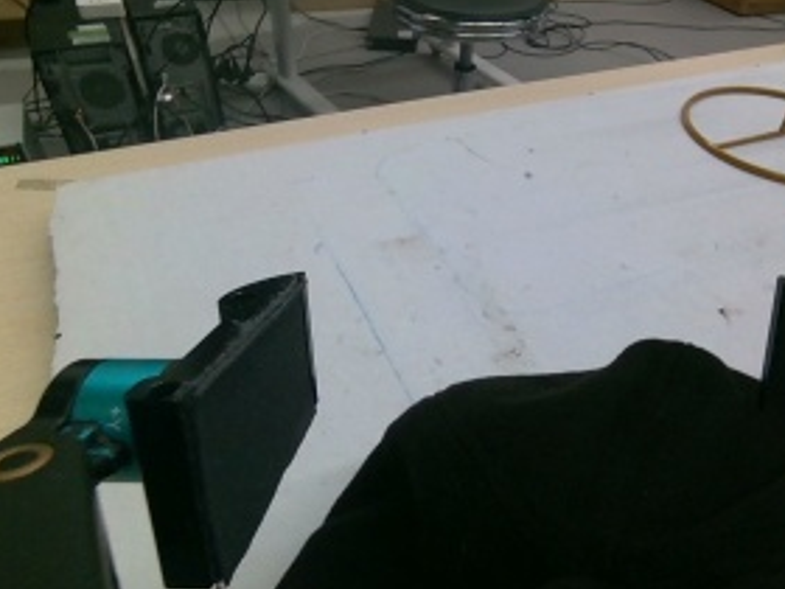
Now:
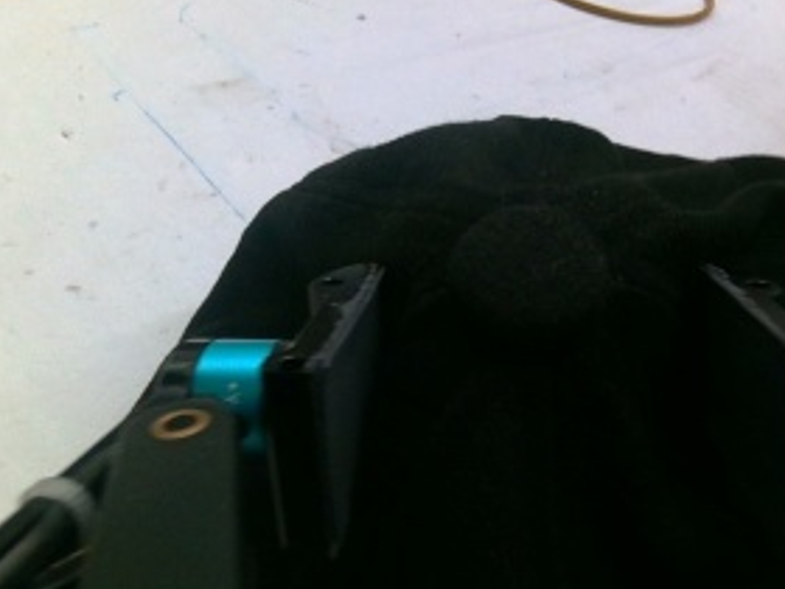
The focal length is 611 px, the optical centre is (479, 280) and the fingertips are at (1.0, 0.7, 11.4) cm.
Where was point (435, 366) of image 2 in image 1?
out of view
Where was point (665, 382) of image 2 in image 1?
out of view
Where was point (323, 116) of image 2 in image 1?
[481, 279]
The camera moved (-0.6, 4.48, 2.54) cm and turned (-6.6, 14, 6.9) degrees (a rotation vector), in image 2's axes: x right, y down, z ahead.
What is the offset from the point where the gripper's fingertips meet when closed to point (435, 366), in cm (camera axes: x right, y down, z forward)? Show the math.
Match in image 1: out of view, so can't triangulate
Depth: about 9.7 cm
Right of the camera = (x - centre x) * depth / focal length = (435 - 479) * 9.7 / 611 = -0.7 cm
Down from the camera = (y - centre y) * depth / focal length = (366 - 280) * 9.7 / 611 = 1.4 cm
From the fingertips = (right, down, depth) - fingertips = (-0.7, 1.4, 9.7) - (1.0, 0.7, 11.4) = (-1.7, 0.7, -1.7) cm
Between the fingers? yes
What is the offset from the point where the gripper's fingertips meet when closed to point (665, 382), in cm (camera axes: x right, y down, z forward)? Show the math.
Match in image 1: out of view, so can't triangulate
Depth: about 10.1 cm
Right of the camera = (x - centre x) * depth / focal length = (665 - 479) * 10.1 / 611 = 3.1 cm
Down from the camera = (y - centre y) * depth / focal length = (382 - 280) * 10.1 / 611 = 1.7 cm
From the fingertips = (right, down, depth) - fingertips = (3.1, 1.7, 10.1) - (1.0, 0.7, 11.4) = (2.1, 1.0, -1.3) cm
Between the fingers? maybe
